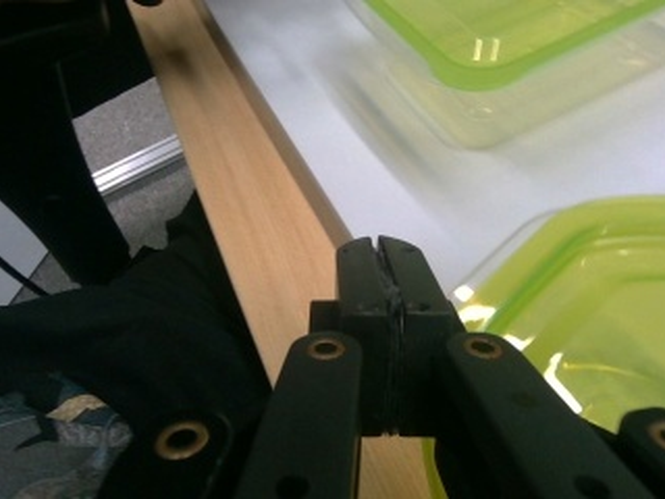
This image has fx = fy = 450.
Please determine whether the point at (435, 67) is closer to the camera than the point at (341, 385).

Nope

Has the point at (582, 339) got more than 0.1 m of space between it and the camera?

Yep

The point at (341, 385) is how far from the point at (435, 67), in m?

0.133

I need to know if the point at (429, 385) is closer than 0.1 m to the camera.

Yep

